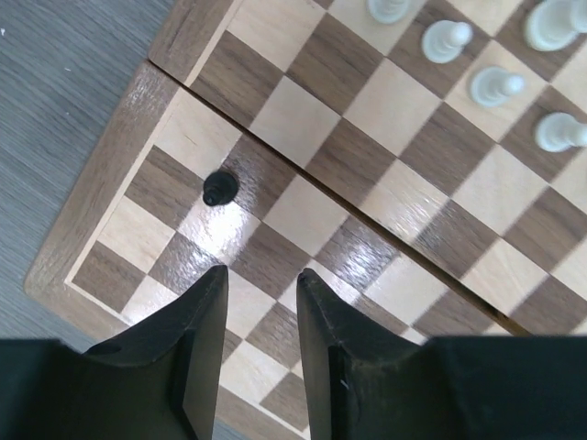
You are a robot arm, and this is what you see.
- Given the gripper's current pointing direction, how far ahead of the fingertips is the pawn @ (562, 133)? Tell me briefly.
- Roughly 4.8 centimeters ahead of the tips.
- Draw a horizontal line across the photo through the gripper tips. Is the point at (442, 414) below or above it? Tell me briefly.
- In the photo, the point at (442, 414) is below the gripper tips.
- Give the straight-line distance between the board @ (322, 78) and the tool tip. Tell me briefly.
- Around 8.6 centimeters to the board @ (322, 78).
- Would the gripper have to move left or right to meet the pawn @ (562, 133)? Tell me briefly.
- Right, that's it.
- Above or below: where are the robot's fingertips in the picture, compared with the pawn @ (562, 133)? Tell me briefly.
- In the picture, the robot's fingertips are below the pawn @ (562, 133).
